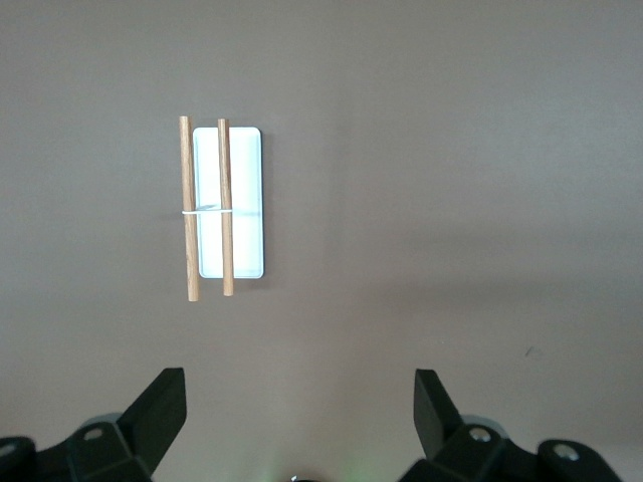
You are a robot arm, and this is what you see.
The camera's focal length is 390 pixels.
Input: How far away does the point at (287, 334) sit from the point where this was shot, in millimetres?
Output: about 657 millimetres
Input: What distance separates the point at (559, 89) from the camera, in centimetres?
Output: about 58.2 centimetres
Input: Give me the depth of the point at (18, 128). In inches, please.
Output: about 24.5 inches
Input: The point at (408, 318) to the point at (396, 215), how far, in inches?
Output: about 6.8 inches
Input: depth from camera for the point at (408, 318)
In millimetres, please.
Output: about 644 millimetres
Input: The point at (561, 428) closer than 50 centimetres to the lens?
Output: nope
